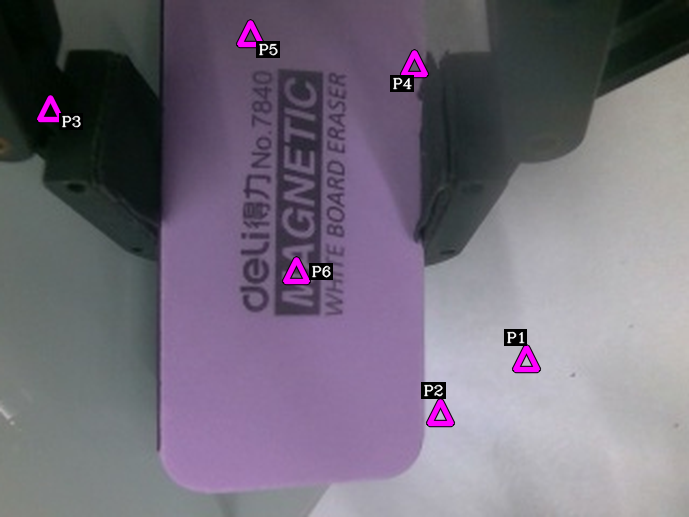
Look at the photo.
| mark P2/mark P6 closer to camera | mark P6 |
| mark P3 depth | 66 mm |
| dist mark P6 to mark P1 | 120 mm |
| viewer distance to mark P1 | 169 mm |
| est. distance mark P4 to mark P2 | 145 mm |
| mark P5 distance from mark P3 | 36 mm |
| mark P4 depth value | 89 mm |
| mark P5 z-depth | 83 mm |
